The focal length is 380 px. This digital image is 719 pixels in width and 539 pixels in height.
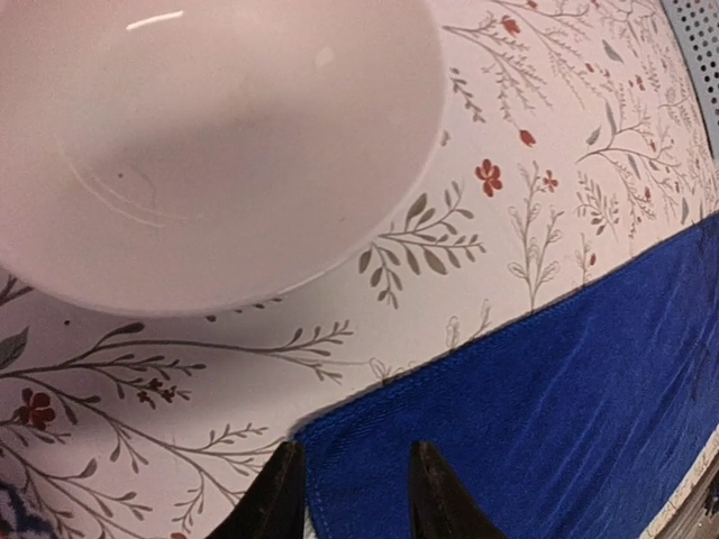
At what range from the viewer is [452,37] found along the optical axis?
0.540ft

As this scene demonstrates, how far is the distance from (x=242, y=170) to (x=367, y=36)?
58 mm

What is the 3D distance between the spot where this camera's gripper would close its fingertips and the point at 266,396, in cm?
4.6

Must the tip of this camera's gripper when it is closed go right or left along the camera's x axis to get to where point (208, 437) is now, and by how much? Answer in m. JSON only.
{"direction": "left", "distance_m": 0.052}

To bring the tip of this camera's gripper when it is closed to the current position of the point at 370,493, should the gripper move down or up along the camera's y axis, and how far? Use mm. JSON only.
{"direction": "down", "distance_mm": 42}

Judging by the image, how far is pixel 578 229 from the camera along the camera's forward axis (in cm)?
19.1

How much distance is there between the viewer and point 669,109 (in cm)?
27.0

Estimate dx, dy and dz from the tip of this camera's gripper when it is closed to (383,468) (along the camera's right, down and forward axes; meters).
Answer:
(0.011, 0.031, 0.047)

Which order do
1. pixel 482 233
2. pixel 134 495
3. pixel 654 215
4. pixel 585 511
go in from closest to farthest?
1. pixel 134 495
2. pixel 482 233
3. pixel 585 511
4. pixel 654 215

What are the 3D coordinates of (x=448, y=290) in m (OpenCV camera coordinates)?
(0.039, 0.011, 0.156)

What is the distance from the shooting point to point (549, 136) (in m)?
0.186

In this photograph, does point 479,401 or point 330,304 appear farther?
point 479,401

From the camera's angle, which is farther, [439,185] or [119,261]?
[439,185]

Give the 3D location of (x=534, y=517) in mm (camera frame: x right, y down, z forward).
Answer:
(104, 147, 173)

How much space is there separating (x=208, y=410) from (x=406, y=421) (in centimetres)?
7.7

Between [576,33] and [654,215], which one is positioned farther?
[654,215]

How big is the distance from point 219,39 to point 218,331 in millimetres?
99

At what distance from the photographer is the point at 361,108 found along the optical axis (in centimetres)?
9.8

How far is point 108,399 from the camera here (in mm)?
106

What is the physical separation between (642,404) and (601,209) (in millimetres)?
153

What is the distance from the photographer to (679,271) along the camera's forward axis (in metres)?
0.249

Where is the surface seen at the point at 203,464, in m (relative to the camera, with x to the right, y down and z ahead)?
(-0.054, 0.071, 0.116)

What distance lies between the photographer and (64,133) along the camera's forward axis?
0.282 ft

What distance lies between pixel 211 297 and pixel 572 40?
0.918ft

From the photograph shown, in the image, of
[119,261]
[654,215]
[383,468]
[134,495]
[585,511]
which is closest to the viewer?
[119,261]

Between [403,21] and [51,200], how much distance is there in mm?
98

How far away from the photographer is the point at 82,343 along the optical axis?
0.104 meters
